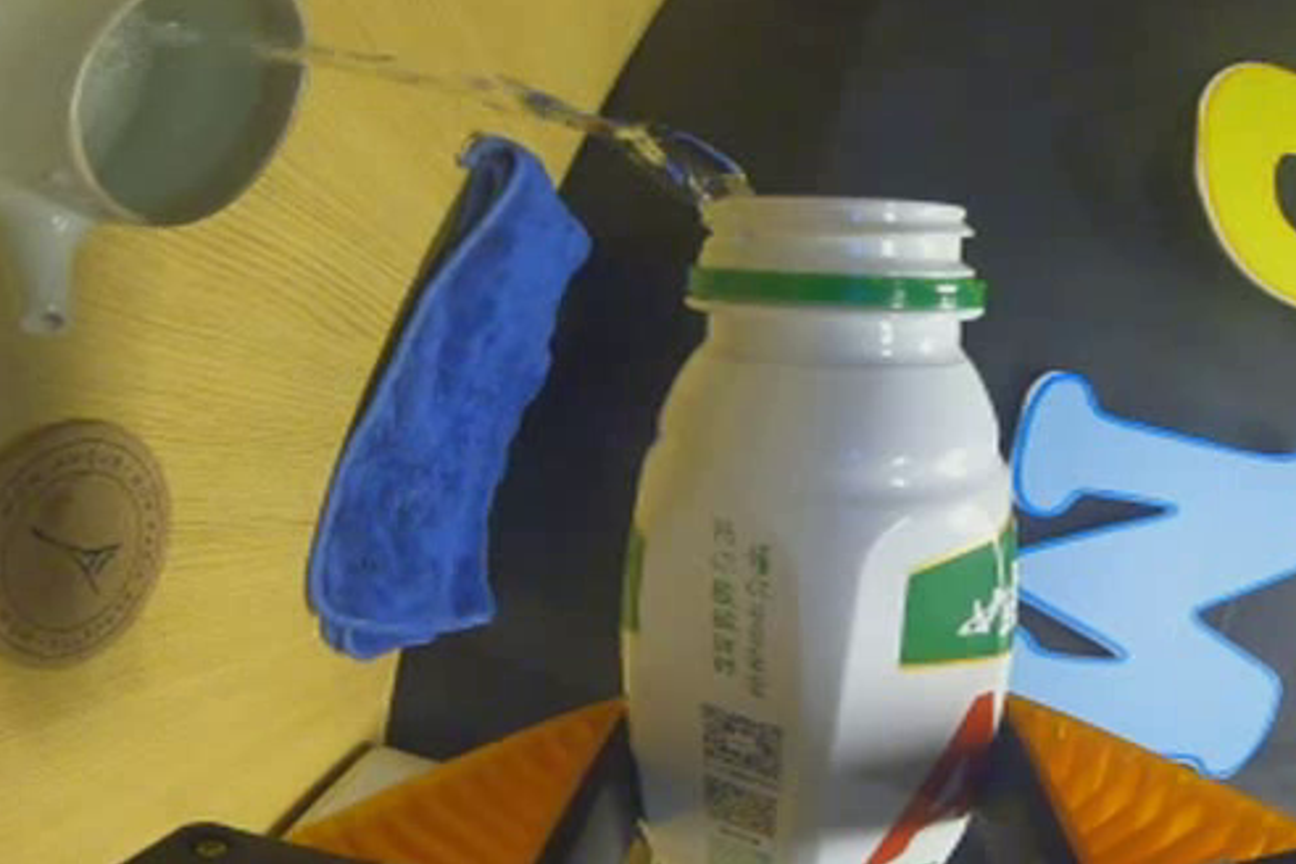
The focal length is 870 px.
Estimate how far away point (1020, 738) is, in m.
0.125
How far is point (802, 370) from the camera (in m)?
0.103
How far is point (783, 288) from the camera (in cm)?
10.1
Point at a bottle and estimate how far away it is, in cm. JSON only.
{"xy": [828, 538], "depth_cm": 10.1}
